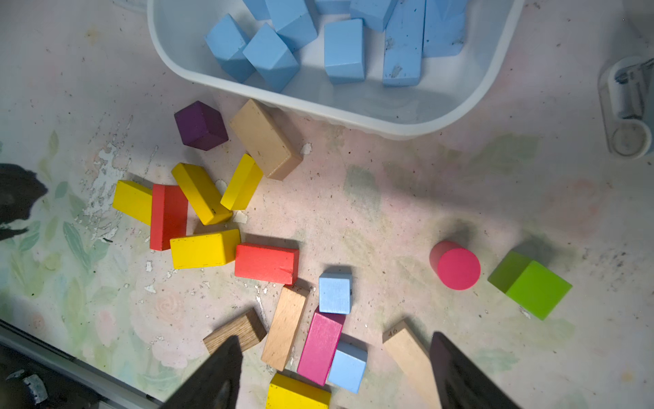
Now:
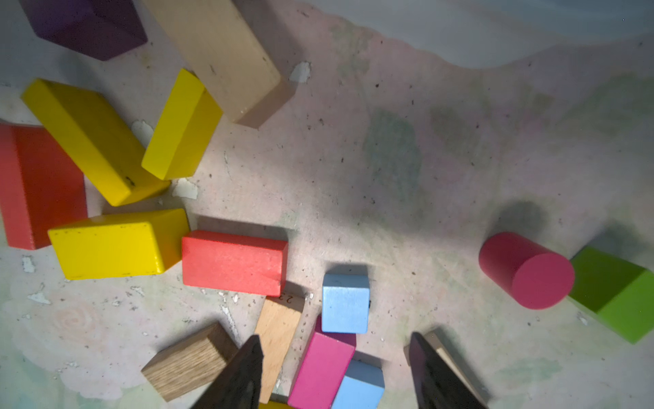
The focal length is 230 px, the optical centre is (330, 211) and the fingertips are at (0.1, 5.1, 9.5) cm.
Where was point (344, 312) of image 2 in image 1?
[333, 297]
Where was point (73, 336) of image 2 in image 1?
[164, 316]
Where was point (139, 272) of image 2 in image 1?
[212, 263]
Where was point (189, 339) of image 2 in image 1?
[234, 319]
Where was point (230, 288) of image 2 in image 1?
[262, 278]
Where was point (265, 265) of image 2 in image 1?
[283, 263]
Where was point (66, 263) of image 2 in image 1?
[176, 257]
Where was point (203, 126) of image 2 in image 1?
[253, 181]
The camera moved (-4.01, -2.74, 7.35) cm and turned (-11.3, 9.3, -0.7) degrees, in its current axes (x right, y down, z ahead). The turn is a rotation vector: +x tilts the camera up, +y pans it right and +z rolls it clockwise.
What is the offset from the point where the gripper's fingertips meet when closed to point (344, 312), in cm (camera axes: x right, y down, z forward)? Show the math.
Match in image 1: (333, 297)
Lens distortion: small
With the camera's turn undone = (333, 297) rotated by (11.3, -9.3, 0.7) degrees = (295, 249)
Parallax in y = 249 - 312 = -63 px
Pixels from centre = 249 - 211 = 38 px
Depth = (focal length · move down - pixels from centre · move ahead) / parallax = (230 · (-2.74) - 38 · 7.35) / (-63) = (-630.2 - 279.3) / (-63) = -909.5 / (-63) = 14.4 cm
Right of the camera ≈ 0.9 cm
Down from the camera ≈ 5.9 cm
From the fingertips = (right, down, depth) - fingertips = (0.9, 5.9, 14.4) - (0.1, 5.1, 9.5) = (0.8, 0.8, 4.9) cm
Between the fingers? no
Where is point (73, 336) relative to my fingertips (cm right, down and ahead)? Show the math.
Match in image 1: (164, 316)
Lens distortion: small
With the camera's turn undone = (164, 316) rotated by (11.3, -9.3, 0.7) degrees = (113, 273)
Parallax in y = 273 - 336 = -63 px
Pixels from centre = 273 - 211 = 62 px
Depth = (focal length · move down - pixels from centre · move ahead) / parallax = (230 · (-2.74) - 62 · 7.35) / (-63) = (-630.2 - 455.7) / (-63) = -1085.9 / (-63) = 17.2 cm
Right of the camera ≈ -19.3 cm
Down from the camera ≈ 8.6 cm
From the fingertips = (right, down, depth) - fingertips = (-19.3, 8.6, 17.2) - (0.1, 5.1, 9.5) = (-19.4, 3.5, 7.7) cm
Between the fingers? no
